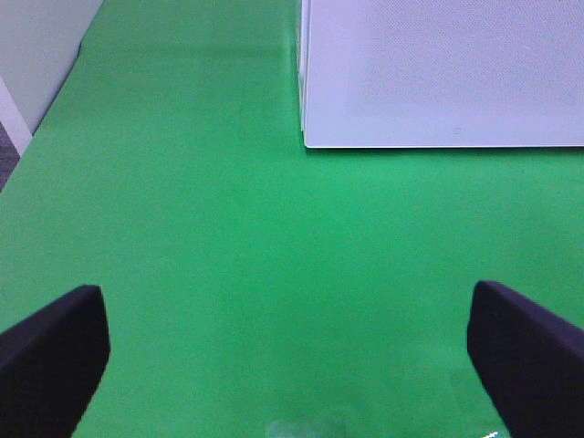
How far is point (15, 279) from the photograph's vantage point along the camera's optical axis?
41.9cm

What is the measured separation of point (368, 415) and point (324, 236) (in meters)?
0.164

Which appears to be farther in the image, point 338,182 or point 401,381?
point 338,182

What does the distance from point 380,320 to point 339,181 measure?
0.547 ft

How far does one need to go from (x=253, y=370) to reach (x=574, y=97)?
421mm

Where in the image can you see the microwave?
[438,74]

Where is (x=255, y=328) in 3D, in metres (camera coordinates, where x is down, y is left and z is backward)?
(0.108, 0.029, -0.375)

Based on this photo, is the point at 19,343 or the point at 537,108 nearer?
the point at 19,343

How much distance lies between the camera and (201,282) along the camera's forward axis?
0.408 meters

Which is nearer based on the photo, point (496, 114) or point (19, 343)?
point (19, 343)

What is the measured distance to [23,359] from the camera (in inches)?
3.33

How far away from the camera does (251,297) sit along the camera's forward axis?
39.6 cm

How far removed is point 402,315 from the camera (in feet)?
1.244

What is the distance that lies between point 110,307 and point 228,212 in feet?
0.464

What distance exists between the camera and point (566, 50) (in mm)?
436

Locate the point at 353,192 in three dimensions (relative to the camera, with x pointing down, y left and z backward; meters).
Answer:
(-0.007, -0.067, -0.477)

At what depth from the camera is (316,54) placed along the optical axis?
0.424 meters

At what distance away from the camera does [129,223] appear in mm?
460
